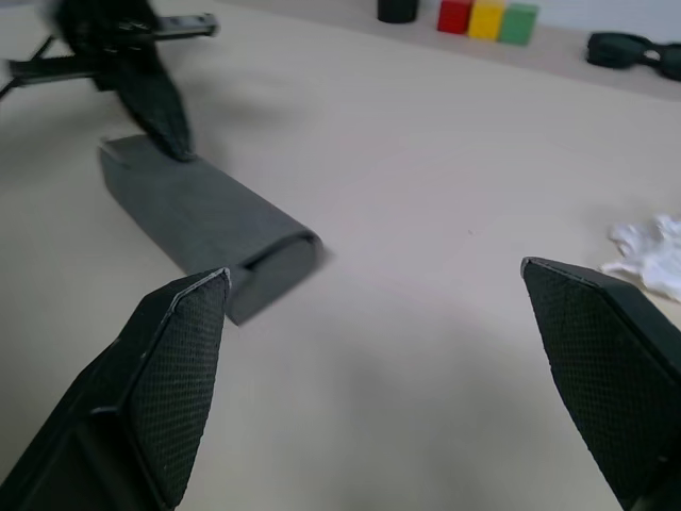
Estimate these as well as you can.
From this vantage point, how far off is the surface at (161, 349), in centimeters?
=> The camera is 6.5 centimetres from the surface at (161, 349).
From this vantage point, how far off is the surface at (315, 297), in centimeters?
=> The camera is 23.0 centimetres from the surface at (315, 297).
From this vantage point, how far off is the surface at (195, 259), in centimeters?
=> The camera is 22.1 centimetres from the surface at (195, 259).
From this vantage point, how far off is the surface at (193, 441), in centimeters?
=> The camera is 7.4 centimetres from the surface at (193, 441).
